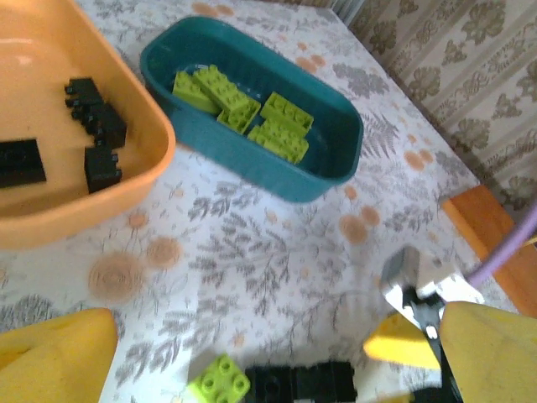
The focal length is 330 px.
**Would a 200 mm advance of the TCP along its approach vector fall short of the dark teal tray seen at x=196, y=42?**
yes

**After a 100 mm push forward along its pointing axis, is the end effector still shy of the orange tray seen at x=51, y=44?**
yes

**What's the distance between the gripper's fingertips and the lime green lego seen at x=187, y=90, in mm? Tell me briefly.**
Around 333 mm, I'd say.

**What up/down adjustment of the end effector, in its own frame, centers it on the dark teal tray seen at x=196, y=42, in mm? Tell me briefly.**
Moving 74 mm up aligns it.

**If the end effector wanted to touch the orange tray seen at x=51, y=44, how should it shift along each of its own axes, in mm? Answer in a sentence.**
You'd move 229 mm to the left, 73 mm up and 300 mm forward.

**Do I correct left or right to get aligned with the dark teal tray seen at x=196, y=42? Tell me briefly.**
Easy: left.

